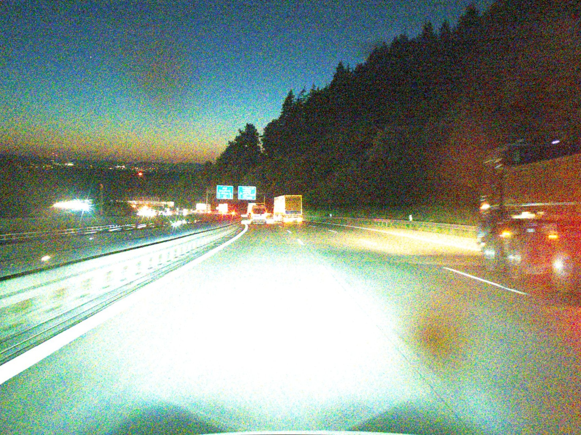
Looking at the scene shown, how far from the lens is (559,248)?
12.7m

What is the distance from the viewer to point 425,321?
8.74 metres

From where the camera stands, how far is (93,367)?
584cm

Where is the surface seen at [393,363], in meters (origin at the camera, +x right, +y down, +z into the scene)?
(1.07, 1.46, 6.13)

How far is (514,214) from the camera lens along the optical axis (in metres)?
15.4

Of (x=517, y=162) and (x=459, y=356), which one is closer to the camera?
(x=459, y=356)

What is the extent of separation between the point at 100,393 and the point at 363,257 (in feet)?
55.5

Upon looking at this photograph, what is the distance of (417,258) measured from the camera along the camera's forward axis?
21032 millimetres

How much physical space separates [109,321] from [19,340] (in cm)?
133

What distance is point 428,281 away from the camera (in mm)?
13875

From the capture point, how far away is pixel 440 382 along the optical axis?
551cm

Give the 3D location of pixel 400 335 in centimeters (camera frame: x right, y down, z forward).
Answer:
(144, 146, 768)

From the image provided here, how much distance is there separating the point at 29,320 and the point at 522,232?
37.6ft

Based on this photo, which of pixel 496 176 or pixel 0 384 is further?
pixel 496 176

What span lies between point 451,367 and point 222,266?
38.3 ft

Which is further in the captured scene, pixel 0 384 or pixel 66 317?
pixel 66 317

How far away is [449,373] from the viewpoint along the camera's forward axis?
5842mm

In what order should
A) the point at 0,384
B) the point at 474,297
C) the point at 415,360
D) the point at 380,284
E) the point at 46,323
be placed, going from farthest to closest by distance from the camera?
the point at 380,284
the point at 474,297
the point at 46,323
the point at 415,360
the point at 0,384

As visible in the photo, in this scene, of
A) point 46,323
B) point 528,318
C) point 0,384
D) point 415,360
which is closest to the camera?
point 0,384

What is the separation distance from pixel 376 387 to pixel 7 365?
365 cm

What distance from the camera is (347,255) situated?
22.2 metres

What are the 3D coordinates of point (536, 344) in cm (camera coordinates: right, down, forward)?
(300, 148, 720)

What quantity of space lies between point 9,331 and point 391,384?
4.83m
